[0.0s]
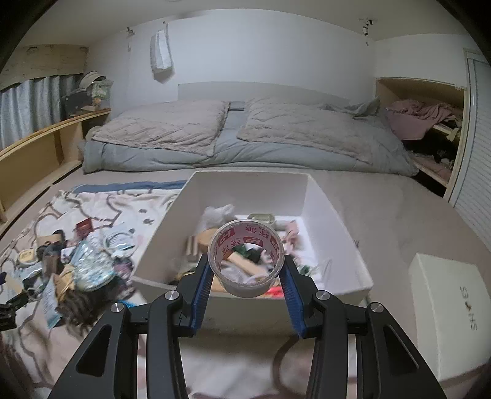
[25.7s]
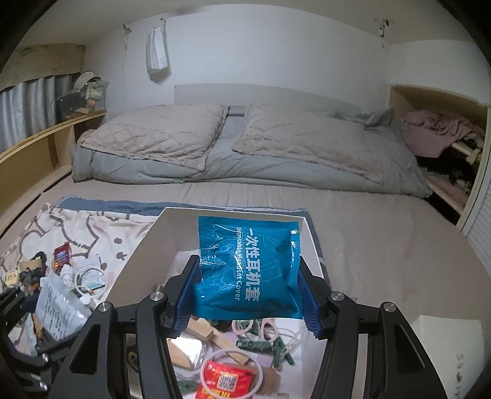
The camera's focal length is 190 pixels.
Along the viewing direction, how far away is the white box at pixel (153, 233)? That's 0.292 m.
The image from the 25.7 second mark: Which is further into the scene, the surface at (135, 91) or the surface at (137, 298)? My answer is the surface at (135, 91).
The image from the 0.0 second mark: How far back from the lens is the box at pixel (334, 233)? 0.271 m.
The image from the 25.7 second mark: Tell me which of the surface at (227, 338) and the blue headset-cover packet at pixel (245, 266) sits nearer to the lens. Pretty sure it's the blue headset-cover packet at pixel (245, 266).
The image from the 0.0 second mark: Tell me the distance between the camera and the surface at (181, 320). Somewhere near 0.066 m.
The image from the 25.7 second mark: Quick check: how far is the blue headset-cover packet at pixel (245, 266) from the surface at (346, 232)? Close to 0.484 m.
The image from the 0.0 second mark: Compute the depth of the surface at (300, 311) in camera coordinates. The camera is 0.071 m from the surface at (300, 311).
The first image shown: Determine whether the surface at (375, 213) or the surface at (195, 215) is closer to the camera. Pretty sure it's the surface at (195, 215).
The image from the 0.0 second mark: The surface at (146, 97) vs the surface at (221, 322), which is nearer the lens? The nearer one is the surface at (221, 322).
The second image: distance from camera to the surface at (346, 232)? Depth: 0.487 m.
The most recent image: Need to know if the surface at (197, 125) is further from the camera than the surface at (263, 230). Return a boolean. True
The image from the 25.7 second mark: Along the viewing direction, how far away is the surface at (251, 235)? Maybe 0.111 m.
